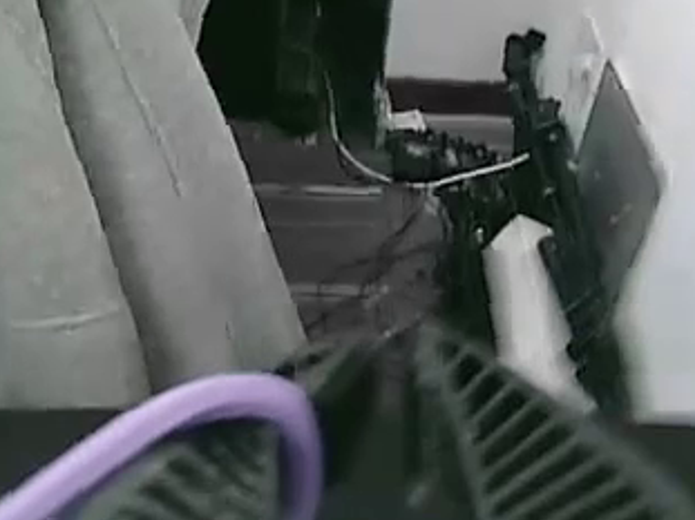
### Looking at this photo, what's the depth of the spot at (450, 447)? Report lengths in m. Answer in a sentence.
I'd estimate 0.116 metres.

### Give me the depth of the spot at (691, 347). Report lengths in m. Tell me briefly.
Around 0.990 metres.

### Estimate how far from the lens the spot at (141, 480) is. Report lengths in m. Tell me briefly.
Roughly 0.106 metres from the viewpoint.

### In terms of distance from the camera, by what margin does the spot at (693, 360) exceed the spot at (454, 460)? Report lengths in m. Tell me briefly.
Around 0.872 metres, I think.

